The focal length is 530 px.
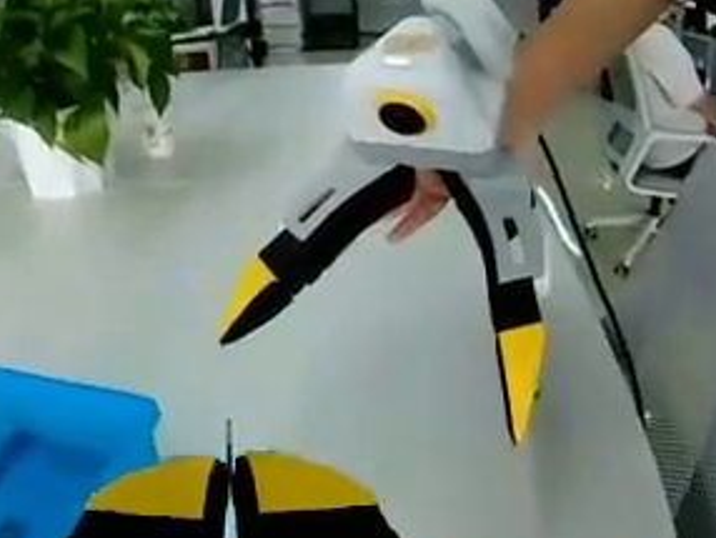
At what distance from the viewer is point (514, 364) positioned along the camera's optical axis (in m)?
0.235

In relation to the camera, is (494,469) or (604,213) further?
(604,213)

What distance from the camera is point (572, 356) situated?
35.8 centimetres

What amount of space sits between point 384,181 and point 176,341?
0.657ft

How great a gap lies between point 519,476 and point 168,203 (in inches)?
20.10

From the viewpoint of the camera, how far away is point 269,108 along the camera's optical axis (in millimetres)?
1093

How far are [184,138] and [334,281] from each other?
0.573 metres

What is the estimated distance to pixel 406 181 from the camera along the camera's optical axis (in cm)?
28.5

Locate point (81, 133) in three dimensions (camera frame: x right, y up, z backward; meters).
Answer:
(-0.318, 0.157, -0.540)

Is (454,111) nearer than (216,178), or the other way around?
(454,111)

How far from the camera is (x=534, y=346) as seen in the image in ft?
0.771

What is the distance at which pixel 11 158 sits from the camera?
0.827 metres

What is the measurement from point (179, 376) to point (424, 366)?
16.5cm

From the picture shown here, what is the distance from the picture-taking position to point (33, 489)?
0.771 ft

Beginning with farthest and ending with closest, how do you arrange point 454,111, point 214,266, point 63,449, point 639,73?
point 639,73, point 214,266, point 63,449, point 454,111

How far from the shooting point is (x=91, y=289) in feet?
1.417

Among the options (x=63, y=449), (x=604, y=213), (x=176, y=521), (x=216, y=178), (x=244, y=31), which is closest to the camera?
(x=176, y=521)

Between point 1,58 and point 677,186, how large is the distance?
6.738ft

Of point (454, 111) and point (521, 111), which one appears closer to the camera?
point (454, 111)

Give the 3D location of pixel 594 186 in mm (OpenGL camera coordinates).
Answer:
(1349, 417, -2740)

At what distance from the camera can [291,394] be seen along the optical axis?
0.328 m

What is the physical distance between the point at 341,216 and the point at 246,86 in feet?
4.010

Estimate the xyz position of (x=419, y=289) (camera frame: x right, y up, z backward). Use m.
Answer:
(0.052, -0.017, -0.442)
